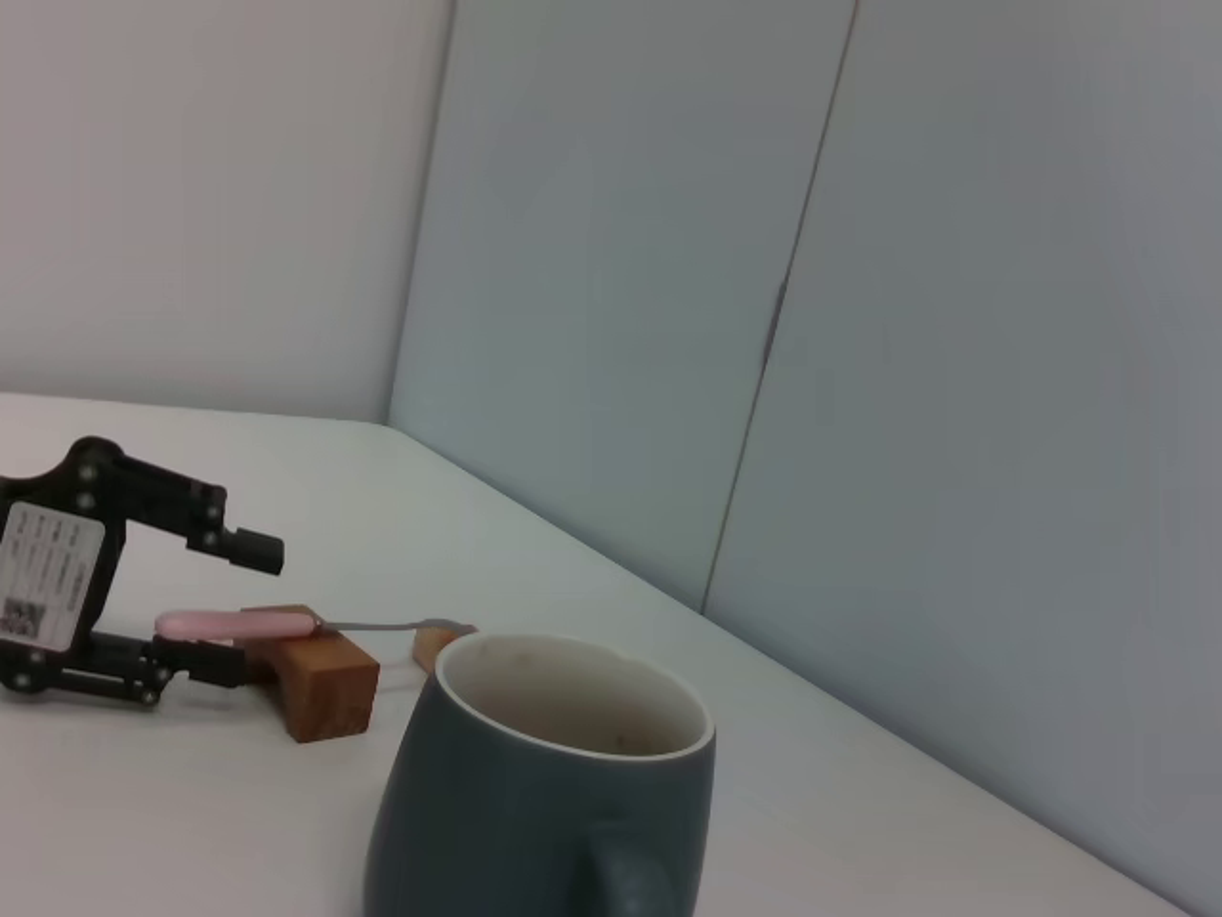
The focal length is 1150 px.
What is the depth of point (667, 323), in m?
0.733
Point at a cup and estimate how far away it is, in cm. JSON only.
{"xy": [548, 791], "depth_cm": 28.1}
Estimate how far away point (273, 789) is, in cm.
39.6
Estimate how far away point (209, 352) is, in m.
0.891
